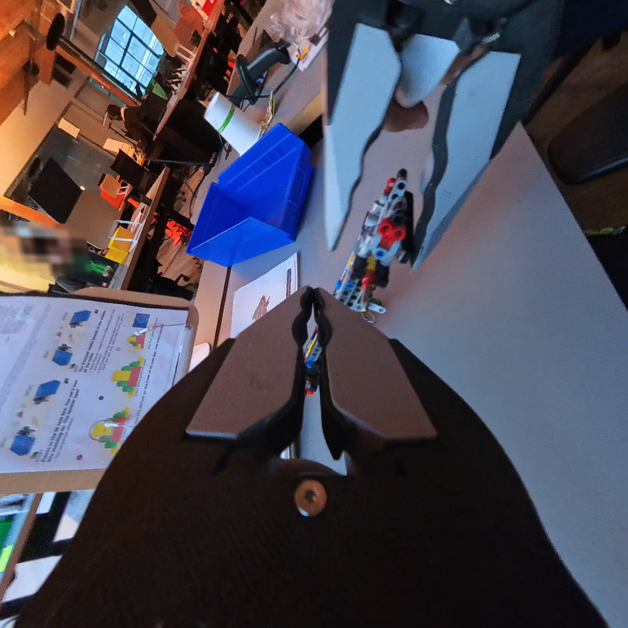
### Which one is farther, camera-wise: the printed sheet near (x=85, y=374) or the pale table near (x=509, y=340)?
Of the printed sheet near (x=85, y=374) and the pale table near (x=509, y=340), the one farther from the camera is the printed sheet.

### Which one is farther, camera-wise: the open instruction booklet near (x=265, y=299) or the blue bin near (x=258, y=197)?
Of the open instruction booklet near (x=265, y=299) and the blue bin near (x=258, y=197), the one farther from the camera is the blue bin.

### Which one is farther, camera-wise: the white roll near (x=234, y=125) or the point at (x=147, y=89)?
Of the white roll near (x=234, y=125) and the point at (x=147, y=89), the one farther from the camera is the point at (x=147, y=89).

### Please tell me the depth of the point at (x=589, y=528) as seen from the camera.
From the viewpoint of this photo, the point at (x=589, y=528) is 16.5 centimetres away.

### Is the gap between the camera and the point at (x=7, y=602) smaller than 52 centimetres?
no

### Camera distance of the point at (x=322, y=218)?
Along the camera's viewing axis, the point at (x=322, y=218) is 47.3 centimetres out.

